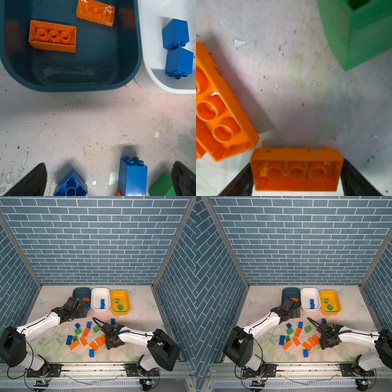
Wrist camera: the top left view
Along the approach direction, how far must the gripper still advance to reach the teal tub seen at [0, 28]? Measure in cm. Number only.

9

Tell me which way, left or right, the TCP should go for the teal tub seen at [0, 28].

left

